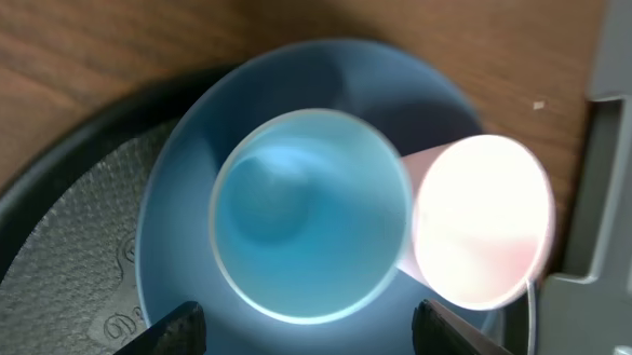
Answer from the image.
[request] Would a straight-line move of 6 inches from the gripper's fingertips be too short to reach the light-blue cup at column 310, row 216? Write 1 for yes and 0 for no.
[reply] 0
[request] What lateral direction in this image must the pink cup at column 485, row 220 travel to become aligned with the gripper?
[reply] left
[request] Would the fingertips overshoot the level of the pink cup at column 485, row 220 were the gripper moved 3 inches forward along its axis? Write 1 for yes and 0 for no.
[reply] 1
